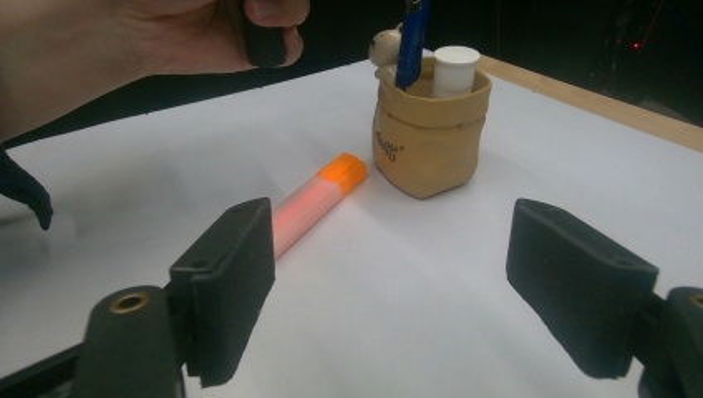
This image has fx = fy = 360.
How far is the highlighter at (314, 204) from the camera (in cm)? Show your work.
Actual span ≈ 2.7 cm
Endpoints: (299, 188), (324, 215)
Apparent span = √((324 − 299)² + (215 − 188)²) = 37 px
Depth = focal length × actual span ÷ apparent span = 360 × 2.7 ÷ 37 = 26.3 cm
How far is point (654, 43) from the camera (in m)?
1.611
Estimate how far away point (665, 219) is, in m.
0.240
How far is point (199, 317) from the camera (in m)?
0.065
